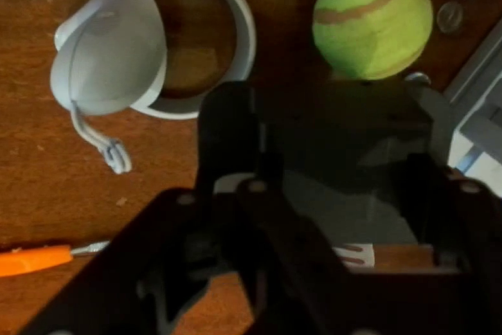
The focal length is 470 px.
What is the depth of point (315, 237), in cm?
9.6
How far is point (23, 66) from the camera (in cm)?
29.2
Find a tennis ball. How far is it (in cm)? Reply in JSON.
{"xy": [373, 6], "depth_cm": 21.3}
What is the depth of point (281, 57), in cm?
29.9
